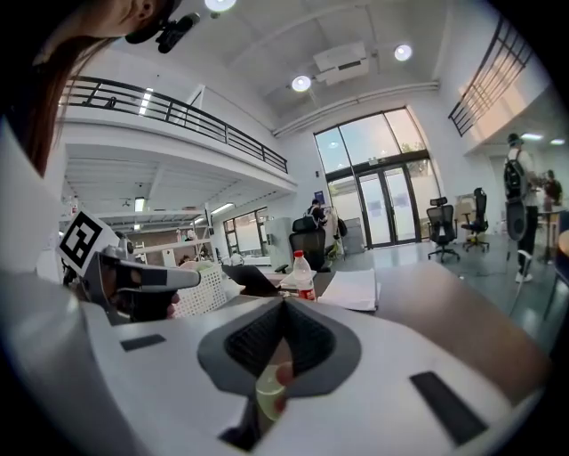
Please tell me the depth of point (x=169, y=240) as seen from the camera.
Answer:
~413.8 centimeters
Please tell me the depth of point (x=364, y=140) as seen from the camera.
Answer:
~332.0 centimeters
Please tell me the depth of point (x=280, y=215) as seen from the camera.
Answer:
~463.0 centimeters
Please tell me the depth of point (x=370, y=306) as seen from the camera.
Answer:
~35.7 centimeters
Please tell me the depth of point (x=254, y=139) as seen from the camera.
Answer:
~326.1 centimeters
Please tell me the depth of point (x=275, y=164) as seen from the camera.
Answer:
~384.3 centimeters
